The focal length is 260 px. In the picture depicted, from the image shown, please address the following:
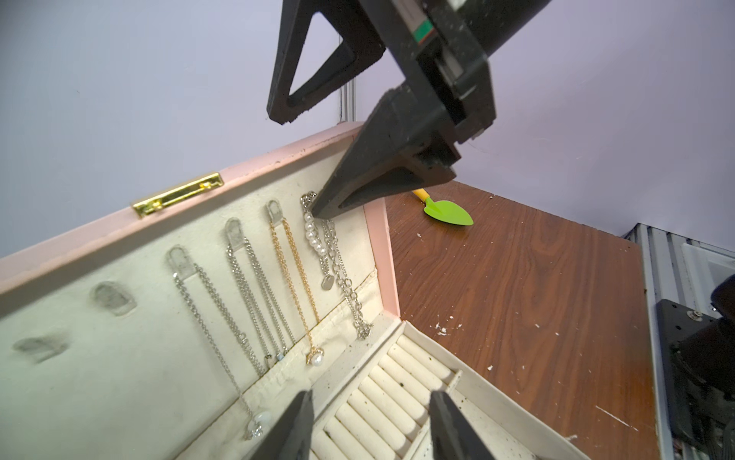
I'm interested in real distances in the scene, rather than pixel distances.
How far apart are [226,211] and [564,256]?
0.50 metres

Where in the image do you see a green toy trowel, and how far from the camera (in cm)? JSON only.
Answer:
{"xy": [449, 213], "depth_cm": 49.7}

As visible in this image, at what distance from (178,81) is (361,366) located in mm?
496

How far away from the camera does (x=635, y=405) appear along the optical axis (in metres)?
0.28

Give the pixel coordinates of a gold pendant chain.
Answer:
(312, 355)

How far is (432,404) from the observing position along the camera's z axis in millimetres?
92

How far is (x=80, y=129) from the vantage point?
0.35m

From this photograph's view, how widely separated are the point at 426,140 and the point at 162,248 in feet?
0.46

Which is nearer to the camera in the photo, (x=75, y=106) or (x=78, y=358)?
(x=78, y=358)

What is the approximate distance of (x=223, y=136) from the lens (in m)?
0.50

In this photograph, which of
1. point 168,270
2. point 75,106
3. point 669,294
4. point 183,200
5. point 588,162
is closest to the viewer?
point 183,200

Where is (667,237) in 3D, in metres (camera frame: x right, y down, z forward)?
(0.564, -0.018, 0.484)

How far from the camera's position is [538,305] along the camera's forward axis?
0.36 metres

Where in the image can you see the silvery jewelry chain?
(342, 274)

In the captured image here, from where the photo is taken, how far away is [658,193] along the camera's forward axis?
0.48m

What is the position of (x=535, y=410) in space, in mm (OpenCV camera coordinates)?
(177, 161, 271)

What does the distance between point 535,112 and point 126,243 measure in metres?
0.65

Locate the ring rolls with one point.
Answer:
(397,390)

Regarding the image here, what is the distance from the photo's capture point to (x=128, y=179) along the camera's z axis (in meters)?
0.41

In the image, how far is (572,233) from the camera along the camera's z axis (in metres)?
0.48

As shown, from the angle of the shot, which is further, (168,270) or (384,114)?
(168,270)
